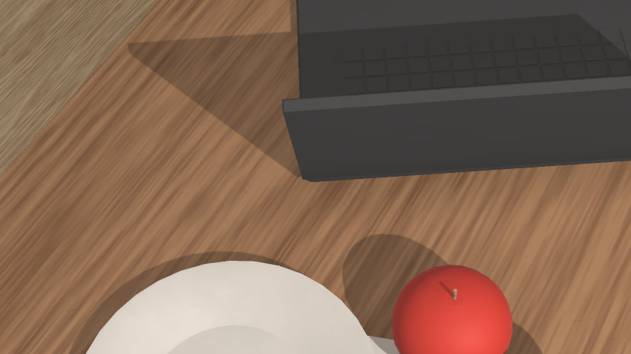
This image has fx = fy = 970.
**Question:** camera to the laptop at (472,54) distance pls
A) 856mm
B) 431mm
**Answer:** A

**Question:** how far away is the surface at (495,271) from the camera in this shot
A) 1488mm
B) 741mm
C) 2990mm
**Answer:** B

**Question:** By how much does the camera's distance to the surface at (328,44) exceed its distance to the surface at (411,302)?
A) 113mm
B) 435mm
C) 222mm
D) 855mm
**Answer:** C

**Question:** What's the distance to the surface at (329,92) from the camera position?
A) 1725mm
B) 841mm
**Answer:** B

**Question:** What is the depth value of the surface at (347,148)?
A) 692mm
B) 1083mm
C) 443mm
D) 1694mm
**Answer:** A

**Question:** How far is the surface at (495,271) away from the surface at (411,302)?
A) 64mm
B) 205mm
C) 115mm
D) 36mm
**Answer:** C

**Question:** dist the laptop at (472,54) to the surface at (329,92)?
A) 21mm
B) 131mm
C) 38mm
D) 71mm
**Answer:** B

